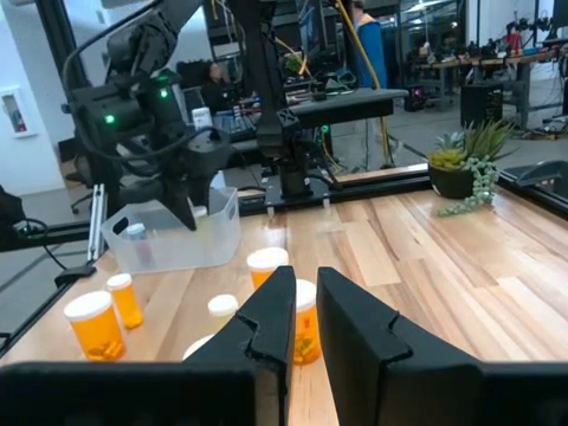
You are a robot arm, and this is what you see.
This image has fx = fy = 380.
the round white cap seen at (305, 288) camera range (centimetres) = 35.1
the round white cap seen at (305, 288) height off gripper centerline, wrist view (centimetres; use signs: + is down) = 13.0
